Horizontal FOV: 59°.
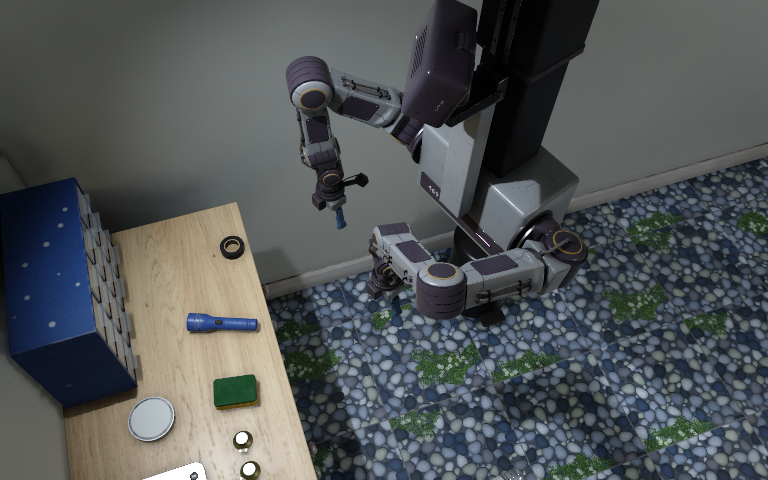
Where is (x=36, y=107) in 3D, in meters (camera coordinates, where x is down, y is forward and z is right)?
(-0.303, 1.551, -0.794)

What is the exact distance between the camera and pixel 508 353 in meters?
2.507

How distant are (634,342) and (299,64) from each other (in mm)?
1809

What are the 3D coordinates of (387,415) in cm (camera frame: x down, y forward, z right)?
(61.1, 236.6, 1.2)

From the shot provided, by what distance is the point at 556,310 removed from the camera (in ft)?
8.565

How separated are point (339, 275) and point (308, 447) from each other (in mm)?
1066

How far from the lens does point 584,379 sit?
246.1cm

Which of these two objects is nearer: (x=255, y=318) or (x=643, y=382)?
(x=255, y=318)

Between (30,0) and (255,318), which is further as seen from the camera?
(255,318)

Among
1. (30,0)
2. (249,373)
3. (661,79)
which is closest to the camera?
(30,0)

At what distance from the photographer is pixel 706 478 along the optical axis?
2.283 meters

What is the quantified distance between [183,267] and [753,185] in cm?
248.5

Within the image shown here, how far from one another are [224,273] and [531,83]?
979 mm

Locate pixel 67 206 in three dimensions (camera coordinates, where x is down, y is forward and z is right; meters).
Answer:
(-0.073, 1.472, -0.686)

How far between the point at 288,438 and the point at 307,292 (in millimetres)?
1133

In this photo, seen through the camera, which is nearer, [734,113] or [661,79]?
[661,79]

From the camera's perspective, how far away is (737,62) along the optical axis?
2386mm

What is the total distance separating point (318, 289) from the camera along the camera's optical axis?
2627 millimetres

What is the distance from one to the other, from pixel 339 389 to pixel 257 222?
0.674m

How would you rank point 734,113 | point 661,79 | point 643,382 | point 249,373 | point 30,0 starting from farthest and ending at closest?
point 734,113 → point 643,382 → point 661,79 → point 249,373 → point 30,0

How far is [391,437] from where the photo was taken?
2.324m

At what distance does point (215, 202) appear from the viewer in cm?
204.2

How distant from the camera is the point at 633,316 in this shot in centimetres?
260.7
